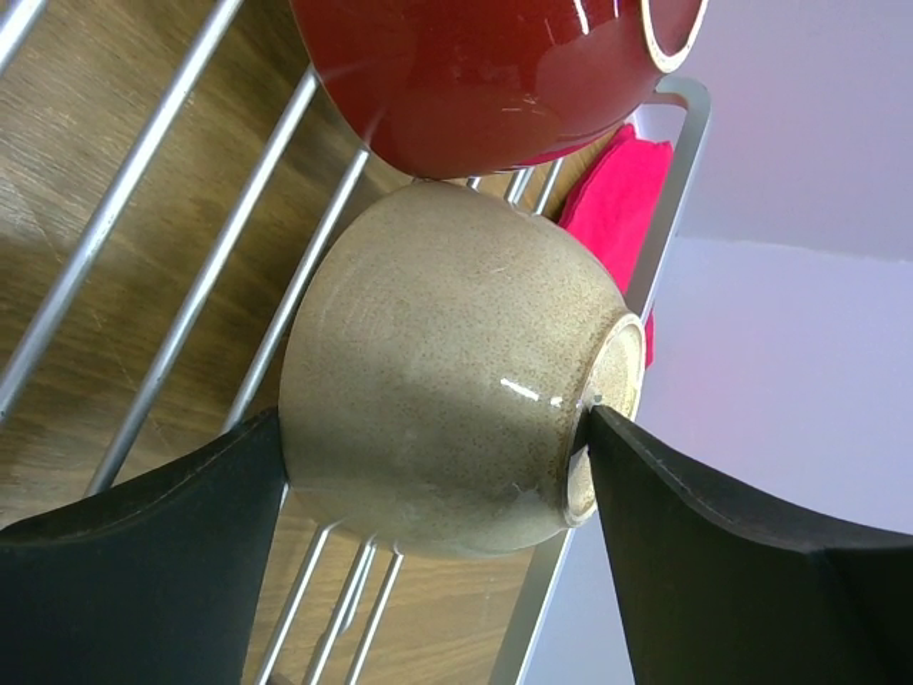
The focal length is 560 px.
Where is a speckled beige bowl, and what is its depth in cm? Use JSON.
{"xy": [461, 328], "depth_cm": 12.8}
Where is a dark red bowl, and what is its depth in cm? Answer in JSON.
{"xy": [458, 89], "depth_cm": 11.9}
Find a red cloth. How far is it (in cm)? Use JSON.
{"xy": [609, 207], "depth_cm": 37.0}
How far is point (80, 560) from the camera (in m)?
0.068
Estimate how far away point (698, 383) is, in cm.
55.0
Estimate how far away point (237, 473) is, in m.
0.114
